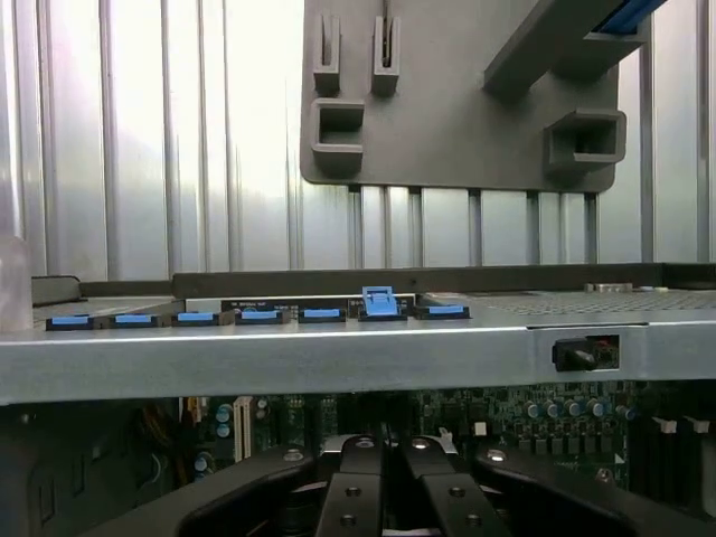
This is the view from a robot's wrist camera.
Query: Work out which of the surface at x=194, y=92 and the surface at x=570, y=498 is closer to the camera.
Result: surface at x=570, y=498
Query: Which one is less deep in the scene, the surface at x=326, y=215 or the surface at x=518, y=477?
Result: surface at x=518, y=477
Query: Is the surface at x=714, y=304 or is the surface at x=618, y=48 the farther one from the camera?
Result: surface at x=618, y=48
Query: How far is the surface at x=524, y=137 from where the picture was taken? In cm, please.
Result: 28.6
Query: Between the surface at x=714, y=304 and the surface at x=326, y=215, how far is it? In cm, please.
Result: 20.4
